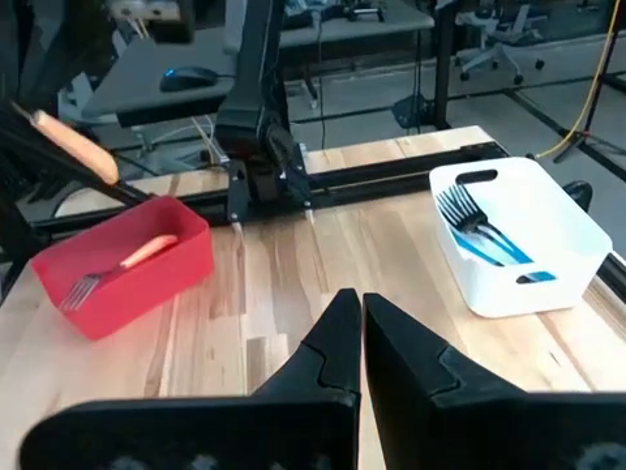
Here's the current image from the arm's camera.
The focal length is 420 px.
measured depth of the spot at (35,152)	52.7 centimetres
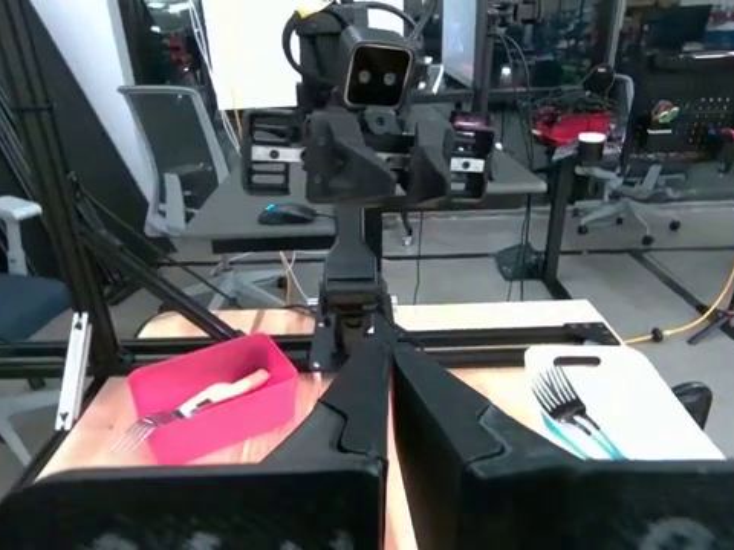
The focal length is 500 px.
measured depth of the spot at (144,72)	320.2 centimetres
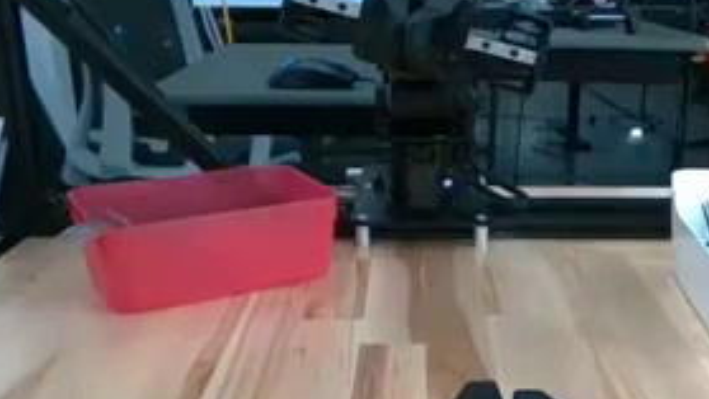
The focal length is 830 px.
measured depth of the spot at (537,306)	60.3 centimetres
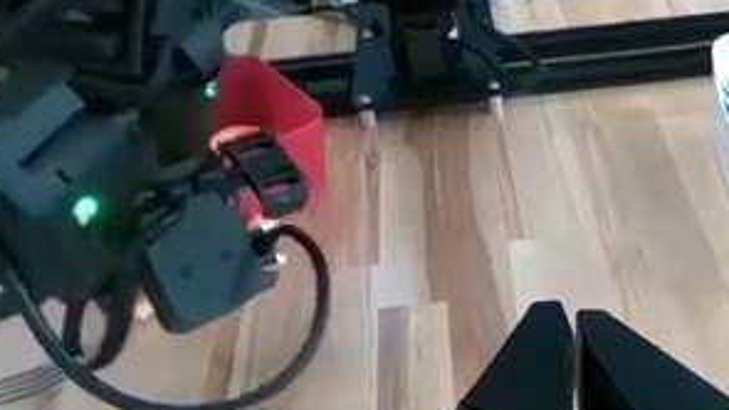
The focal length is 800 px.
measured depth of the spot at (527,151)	61.6 centimetres
